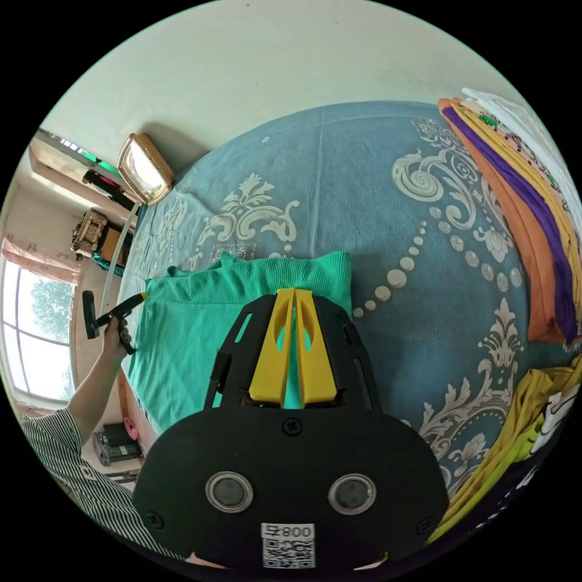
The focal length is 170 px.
**Compute the depth of the surface at (374, 230) in camera coordinates. (Unit: cm) Format: JSON**
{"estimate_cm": 19}

**From this vantage point, how far off is the surface at (404, 288) in cm? Format: JSON**
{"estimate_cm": 16}

**How far does the surface at (190, 285) lie from the point of view of this shot in cm? Format: JSON**
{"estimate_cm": 29}

**Find which of the surface at (402, 223) and the surface at (222, 155) lies farther from the camera. Format: JSON**
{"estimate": "surface at (222, 155)"}

**is the camera less than 30 centimetres away from the surface at (369, 317)
Format: JSON**
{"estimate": true}

**The surface at (259, 167) closer than 10 centimetres to the lens? Format: JSON**
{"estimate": false}

